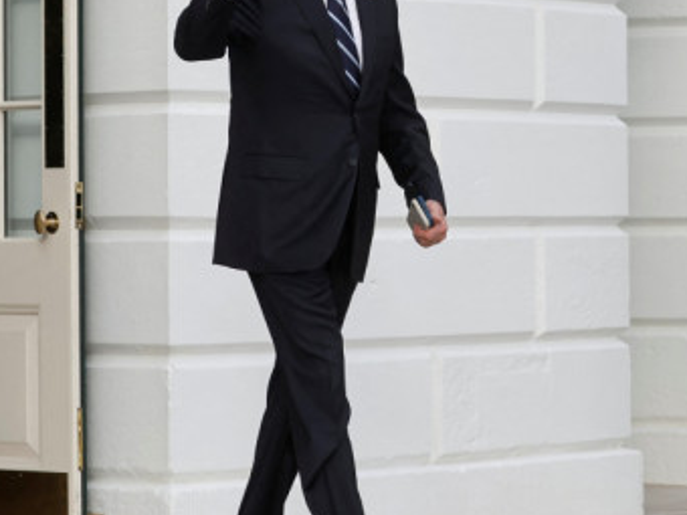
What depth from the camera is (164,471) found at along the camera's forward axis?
16231 mm

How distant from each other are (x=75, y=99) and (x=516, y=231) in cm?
221

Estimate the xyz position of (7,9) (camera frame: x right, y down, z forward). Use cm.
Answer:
(-107, -79, 1687)

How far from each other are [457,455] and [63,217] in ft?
6.28

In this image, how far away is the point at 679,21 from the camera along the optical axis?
21.3 m

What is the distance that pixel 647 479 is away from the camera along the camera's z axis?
71.2 feet

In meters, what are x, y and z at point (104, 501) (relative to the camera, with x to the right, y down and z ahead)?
(-0.75, 0.76, 16.47)

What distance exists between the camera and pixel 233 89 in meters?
13.6

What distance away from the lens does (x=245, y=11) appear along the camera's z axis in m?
13.4

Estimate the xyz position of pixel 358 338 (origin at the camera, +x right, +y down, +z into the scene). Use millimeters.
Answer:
(49, 263, 17149)

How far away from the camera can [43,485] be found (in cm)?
1648

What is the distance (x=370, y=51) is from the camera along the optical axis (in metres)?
13.6

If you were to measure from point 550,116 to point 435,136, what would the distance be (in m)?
0.89

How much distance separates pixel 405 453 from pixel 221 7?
4.37m

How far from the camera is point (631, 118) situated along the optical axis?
21378 mm

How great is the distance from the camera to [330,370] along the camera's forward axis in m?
13.2

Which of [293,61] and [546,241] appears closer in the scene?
[293,61]

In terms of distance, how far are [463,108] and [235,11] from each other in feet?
14.8

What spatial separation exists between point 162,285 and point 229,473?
2.18 ft
